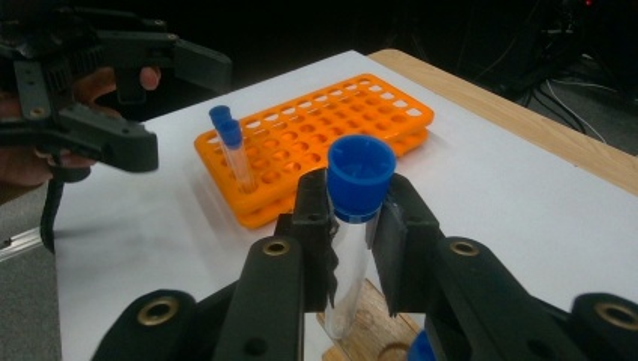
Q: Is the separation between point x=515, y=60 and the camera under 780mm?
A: no
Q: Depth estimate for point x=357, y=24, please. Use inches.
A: 55.8
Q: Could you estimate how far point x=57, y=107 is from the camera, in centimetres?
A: 15.2
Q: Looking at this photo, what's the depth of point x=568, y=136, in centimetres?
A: 42.4
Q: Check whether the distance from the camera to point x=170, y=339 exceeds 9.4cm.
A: no
